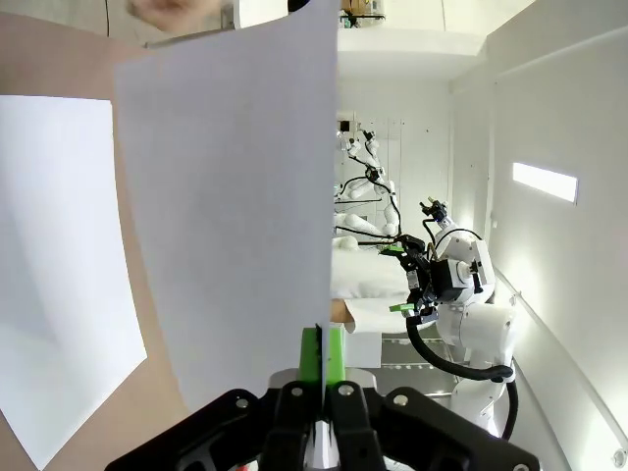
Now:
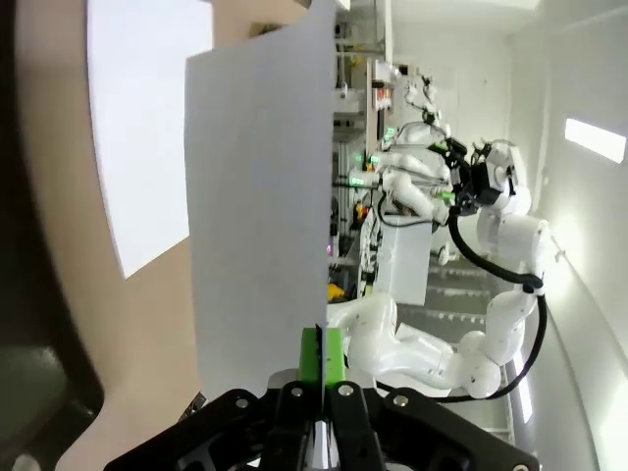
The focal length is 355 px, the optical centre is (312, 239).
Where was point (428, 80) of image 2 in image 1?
[370, 135]
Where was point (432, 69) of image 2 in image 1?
[373, 122]
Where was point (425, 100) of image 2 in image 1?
[368, 156]
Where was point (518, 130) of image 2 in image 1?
[463, 178]
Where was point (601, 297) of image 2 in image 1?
[563, 336]
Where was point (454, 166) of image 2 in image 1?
[412, 267]
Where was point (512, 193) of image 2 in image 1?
[478, 290]
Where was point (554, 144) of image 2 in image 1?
[502, 188]
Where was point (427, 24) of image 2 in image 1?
[368, 76]
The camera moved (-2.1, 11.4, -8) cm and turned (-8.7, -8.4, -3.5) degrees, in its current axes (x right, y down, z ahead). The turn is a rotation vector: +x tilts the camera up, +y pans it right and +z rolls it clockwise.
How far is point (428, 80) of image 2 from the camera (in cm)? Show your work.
Match in image 1: (370, 135)
Lens distortion: too large to triangulate
Depth ≈ 429.0 cm
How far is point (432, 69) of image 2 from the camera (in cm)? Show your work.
Match in image 1: (373, 122)
Lens distortion: too large to triangulate
Depth ≈ 426.8 cm
